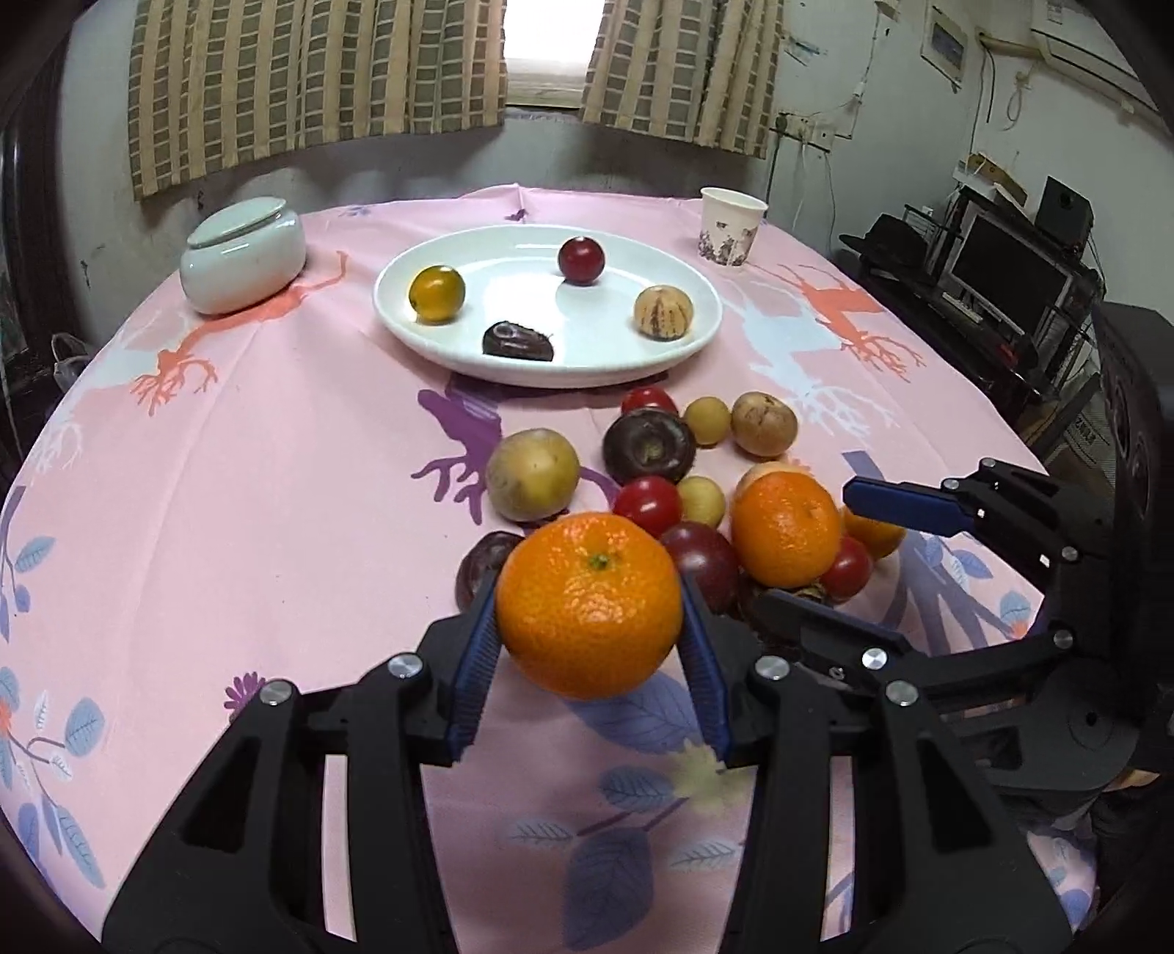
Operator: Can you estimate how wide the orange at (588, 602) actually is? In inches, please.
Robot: 1.7in
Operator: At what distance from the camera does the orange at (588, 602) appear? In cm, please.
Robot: 9.0cm
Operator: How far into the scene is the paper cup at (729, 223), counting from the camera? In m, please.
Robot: 0.392m
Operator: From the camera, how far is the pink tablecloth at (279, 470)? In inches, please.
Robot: 7.7in
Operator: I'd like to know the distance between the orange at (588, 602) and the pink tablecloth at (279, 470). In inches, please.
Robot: 7.6in
